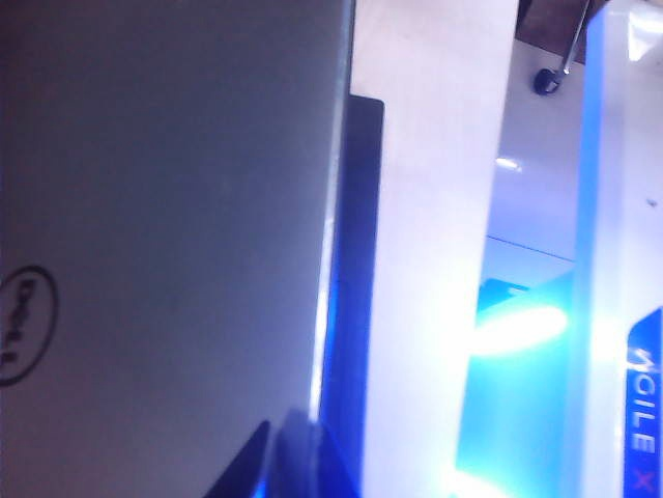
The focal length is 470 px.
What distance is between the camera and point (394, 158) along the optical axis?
29.8 cm

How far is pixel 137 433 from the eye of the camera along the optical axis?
125mm

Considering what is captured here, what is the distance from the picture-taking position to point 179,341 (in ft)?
0.413

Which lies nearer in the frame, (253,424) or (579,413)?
(253,424)

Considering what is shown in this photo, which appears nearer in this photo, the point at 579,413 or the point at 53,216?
the point at 53,216

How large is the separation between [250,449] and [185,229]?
71 mm

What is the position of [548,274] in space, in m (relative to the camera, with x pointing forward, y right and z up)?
(1.054, 0.465, -0.054)

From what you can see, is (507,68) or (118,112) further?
(507,68)

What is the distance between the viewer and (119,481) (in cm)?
12.3

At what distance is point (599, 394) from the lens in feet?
0.960

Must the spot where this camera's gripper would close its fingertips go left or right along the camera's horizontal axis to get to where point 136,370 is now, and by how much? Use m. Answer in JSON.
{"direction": "left", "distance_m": 0.047}

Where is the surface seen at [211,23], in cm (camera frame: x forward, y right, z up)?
(15.2, -4.1, 7.3)

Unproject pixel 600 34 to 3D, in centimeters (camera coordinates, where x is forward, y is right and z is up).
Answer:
(37.1, 20.5, 16.9)

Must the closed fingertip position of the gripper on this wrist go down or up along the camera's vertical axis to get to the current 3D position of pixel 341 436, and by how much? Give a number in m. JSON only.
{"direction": "down", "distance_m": 0.057}

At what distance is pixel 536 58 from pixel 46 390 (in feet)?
4.274

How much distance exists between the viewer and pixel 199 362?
0.122 meters

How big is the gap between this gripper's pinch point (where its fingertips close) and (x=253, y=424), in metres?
0.019

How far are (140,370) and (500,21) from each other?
0.341 meters

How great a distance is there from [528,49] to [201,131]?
1.256 meters

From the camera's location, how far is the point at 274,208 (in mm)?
124

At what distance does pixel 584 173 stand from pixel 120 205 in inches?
12.71

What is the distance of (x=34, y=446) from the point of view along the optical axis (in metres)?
0.138

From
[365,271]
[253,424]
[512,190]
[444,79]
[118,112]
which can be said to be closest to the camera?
[253,424]

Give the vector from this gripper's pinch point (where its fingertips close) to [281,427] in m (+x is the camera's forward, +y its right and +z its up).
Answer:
(0.011, -0.004, -0.002)

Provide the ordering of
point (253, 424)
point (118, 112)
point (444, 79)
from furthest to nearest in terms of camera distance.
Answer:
point (444, 79) → point (118, 112) → point (253, 424)

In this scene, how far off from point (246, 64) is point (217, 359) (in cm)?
8.6

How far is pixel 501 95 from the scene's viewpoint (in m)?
0.327
